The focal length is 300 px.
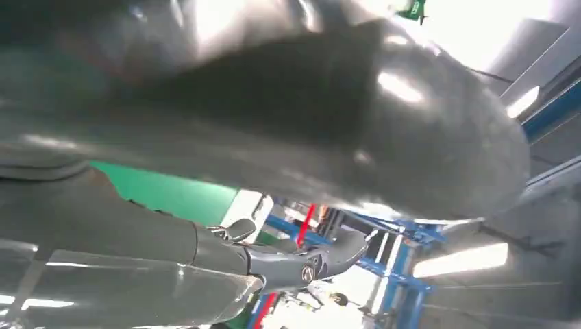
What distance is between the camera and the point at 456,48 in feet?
12.409

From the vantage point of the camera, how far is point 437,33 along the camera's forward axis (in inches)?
146.96
